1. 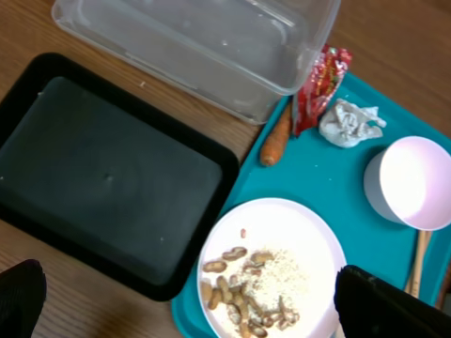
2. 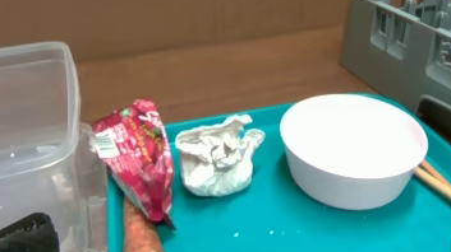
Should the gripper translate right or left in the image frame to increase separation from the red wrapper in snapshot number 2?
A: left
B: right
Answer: B
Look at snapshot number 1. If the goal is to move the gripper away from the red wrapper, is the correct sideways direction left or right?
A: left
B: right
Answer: A
